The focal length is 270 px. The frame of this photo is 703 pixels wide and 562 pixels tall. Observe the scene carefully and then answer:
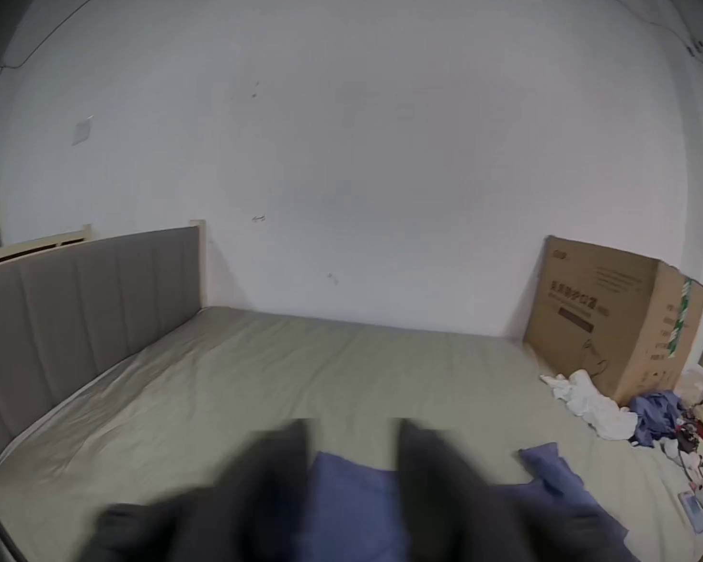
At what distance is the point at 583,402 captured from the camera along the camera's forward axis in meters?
0.55

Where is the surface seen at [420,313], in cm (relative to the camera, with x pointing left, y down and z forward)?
(-29.3, 13.4, 111.3)

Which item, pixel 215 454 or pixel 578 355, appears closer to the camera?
pixel 215 454

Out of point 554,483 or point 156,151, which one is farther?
point 156,151

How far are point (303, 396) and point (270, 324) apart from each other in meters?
0.46

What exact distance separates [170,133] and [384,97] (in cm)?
98.0

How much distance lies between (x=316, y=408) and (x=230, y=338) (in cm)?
43.8

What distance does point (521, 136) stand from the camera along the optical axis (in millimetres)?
918

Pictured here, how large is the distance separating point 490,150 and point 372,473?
1167mm

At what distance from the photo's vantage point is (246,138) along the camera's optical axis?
3.253ft

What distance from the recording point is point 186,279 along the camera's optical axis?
95.3 cm

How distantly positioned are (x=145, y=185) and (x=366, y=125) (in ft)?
3.54

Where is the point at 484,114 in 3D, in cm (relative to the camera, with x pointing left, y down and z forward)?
(-54.6, -70.6, 91.3)

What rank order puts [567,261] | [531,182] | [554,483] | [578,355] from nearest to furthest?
[554,483] < [578,355] < [567,261] < [531,182]

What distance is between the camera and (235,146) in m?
1.00

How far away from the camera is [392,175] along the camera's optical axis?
100.2 centimetres

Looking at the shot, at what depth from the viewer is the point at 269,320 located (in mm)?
1027

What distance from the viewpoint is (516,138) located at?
924 millimetres

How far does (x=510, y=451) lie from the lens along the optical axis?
0.44 meters

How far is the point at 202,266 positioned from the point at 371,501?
1.10 m

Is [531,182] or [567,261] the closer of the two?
[567,261]

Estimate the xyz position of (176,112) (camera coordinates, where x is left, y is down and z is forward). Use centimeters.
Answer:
(82.2, -82.4, 96.3)

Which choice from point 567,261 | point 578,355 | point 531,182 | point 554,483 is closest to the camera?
point 554,483
